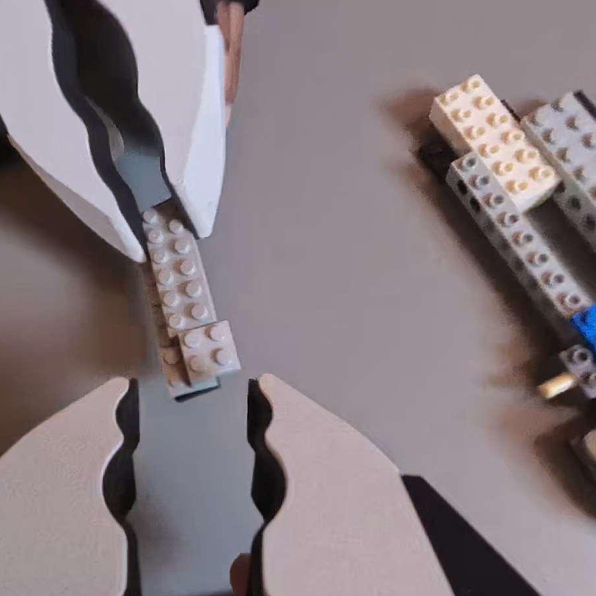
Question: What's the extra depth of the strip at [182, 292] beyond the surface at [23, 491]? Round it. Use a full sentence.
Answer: In this image, the strip at [182, 292] is behind the surface at [23, 491] by roughly 4 inches.

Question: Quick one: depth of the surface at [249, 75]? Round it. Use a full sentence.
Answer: In camera coordinates, the surface at [249, 75] has a depth of 10 inches.

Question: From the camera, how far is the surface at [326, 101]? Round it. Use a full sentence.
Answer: The scene depth at the surface at [326, 101] is 9 inches.

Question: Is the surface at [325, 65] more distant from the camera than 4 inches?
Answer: yes

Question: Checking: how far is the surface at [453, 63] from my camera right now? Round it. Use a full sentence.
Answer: From the lens, the surface at [453, 63] is about 9 inches away.

